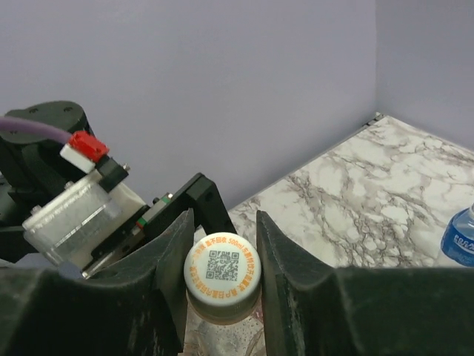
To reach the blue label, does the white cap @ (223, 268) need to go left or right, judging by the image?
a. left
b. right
b. right

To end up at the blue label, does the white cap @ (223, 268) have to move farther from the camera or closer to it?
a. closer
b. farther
b. farther

